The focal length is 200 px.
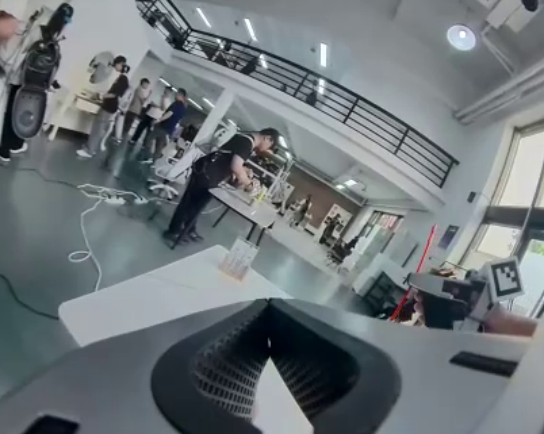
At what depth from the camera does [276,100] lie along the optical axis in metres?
3.98

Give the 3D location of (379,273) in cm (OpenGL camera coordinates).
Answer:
(222.9, -120.5, -395.8)

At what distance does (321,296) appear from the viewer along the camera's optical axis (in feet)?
10.57

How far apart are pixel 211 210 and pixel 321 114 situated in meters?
2.87

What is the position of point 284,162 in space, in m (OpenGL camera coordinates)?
(0.291, 1.204, -4.430)

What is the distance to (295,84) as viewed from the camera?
14.132ft

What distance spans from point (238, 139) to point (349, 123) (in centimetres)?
322.1

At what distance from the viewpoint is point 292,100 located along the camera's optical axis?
383.8 centimetres

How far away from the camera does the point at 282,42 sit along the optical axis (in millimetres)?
5493

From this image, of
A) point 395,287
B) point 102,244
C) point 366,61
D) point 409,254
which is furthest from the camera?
point 366,61

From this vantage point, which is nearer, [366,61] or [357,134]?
[357,134]

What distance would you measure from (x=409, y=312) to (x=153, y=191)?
173.96 inches

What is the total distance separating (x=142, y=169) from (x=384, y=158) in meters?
4.54

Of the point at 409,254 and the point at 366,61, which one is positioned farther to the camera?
the point at 366,61

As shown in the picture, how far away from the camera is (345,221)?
5.35 m

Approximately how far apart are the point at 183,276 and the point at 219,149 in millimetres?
1482

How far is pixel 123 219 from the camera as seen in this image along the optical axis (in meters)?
1.78

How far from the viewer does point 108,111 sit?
2185 millimetres

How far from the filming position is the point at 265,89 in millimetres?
3931

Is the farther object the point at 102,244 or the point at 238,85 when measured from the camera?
the point at 238,85

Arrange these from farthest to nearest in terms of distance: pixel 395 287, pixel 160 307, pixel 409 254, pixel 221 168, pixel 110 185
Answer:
1. pixel 409 254
2. pixel 395 287
3. pixel 110 185
4. pixel 221 168
5. pixel 160 307

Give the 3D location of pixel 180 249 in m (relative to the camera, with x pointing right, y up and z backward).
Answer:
(-0.942, -0.348, -2.003)

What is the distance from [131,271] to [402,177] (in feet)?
14.67
